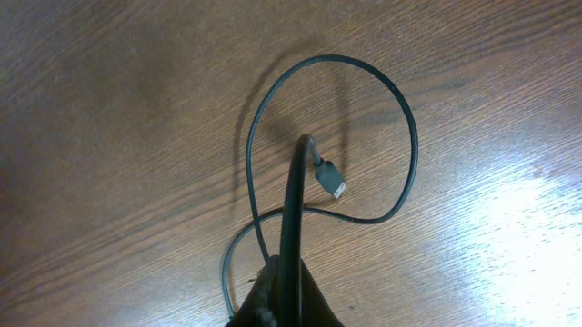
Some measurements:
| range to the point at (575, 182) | 21 cm |
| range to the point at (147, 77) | 25 cm |
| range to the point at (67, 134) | 27 cm |
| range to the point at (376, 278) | 25 cm |
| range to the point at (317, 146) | 23 cm |
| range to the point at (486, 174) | 22 cm |
